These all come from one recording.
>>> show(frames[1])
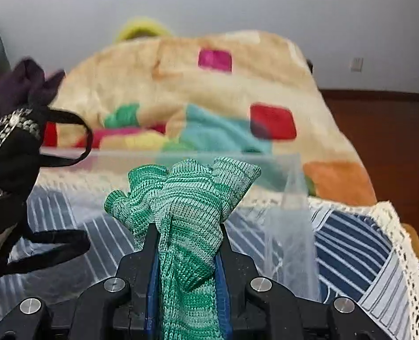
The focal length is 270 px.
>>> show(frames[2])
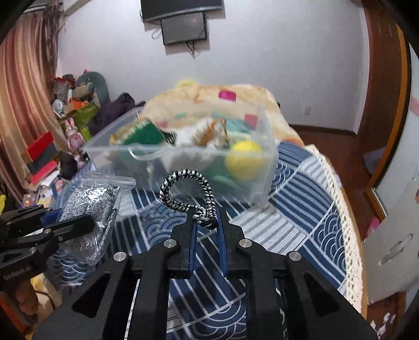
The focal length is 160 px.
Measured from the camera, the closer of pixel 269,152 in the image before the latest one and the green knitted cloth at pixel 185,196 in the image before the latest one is the green knitted cloth at pixel 185,196 in the image before the latest one.
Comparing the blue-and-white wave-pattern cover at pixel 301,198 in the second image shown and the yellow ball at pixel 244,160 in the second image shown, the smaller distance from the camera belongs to the yellow ball.
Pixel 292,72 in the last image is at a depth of 116.5 cm.
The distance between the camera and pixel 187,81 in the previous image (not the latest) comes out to 56.3 cm.
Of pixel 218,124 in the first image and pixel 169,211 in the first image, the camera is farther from pixel 218,124 in the first image.
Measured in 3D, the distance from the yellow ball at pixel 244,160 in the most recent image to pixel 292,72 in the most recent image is 162.3 cm.
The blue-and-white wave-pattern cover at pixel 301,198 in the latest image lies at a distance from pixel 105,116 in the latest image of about 91.2 cm.
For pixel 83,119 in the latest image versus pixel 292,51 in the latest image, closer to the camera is pixel 292,51 in the latest image.
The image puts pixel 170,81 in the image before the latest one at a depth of 57.6 cm.
